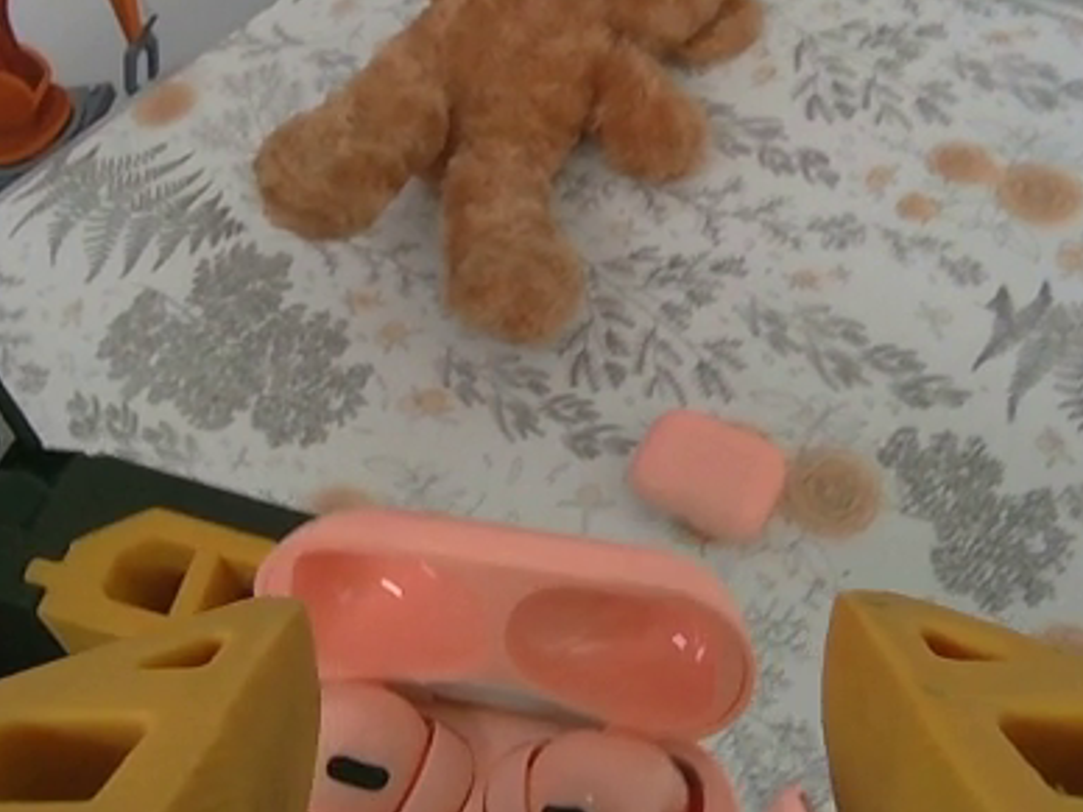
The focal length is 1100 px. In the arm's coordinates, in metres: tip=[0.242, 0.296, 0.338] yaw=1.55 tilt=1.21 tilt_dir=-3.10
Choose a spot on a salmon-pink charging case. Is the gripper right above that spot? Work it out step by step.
Salmon-pink charging case: pixel (526, 637)
Where the gripper would land: (625, 792)
Offset right in the picture ≈ -0.011 m
Offset up in the picture ≈ 0.017 m
Picture right, in the arm's axes = (cos(yaw), sin(yaw)) = (cos(1.55), sin(1.55)) = (0.021, 1.000)
Picture up, in the arm's axes = (-sin(yaw), cos(yaw)) = (-1.000, 0.021)
Move = offset right × picture right + offset up × picture up = -0.011 × (0.021, 1.000) + 0.017 × (-1.000, 0.021) = (-0.017, -0.011) m
Target = tip + move = (0.242, 0.296) + (-0.017, -0.011) = (0.225, 0.285) m
Distance to move = √((-0.017)² + (-0.011)²) = 0.02025 m
Lined up (within 0.02 m)? 0.02025 ≥ 0.02, so no
